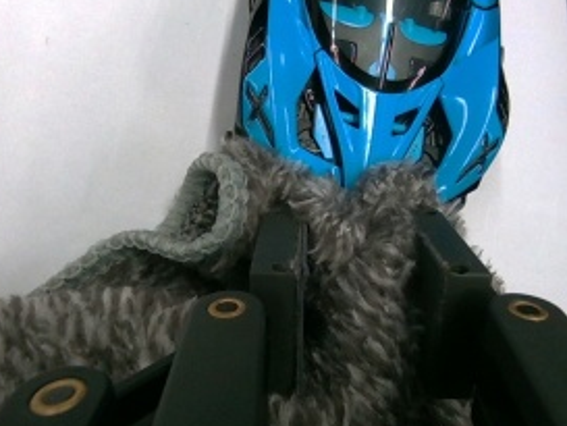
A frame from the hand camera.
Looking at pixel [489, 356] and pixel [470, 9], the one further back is pixel [470, 9].
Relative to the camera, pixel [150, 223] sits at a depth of 112 millimeters.
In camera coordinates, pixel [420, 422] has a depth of 81 millimeters.
